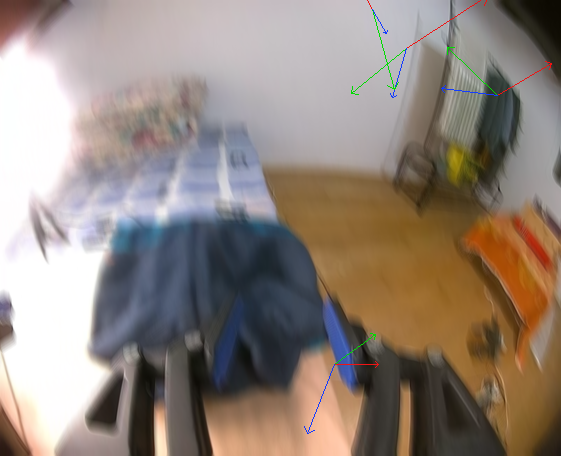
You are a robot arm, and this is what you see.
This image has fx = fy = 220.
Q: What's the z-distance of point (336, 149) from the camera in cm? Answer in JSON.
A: {"estimate_cm": 156.7}
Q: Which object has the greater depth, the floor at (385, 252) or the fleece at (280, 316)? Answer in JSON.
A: {"estimate": "floor"}
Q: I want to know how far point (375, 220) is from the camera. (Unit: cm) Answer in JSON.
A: {"estimate_cm": 114.3}
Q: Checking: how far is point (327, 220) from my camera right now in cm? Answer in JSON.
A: {"estimate_cm": 107.6}
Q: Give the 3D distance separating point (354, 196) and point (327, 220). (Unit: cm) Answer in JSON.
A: {"estimate_cm": 38.1}
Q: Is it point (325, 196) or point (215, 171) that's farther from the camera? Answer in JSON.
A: {"estimate": "point (325, 196)"}
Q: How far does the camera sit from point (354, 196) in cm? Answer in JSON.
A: {"estimate_cm": 131.6}
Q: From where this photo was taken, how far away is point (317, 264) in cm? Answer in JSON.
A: {"estimate_cm": 84.7}
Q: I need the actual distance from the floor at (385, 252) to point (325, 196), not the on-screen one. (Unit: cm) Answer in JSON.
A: {"estimate_cm": 50.4}
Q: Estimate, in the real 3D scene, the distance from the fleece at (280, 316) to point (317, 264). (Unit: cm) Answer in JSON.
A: {"estimate_cm": 63.5}
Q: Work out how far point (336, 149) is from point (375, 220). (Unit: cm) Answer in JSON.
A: {"estimate_cm": 74.6}
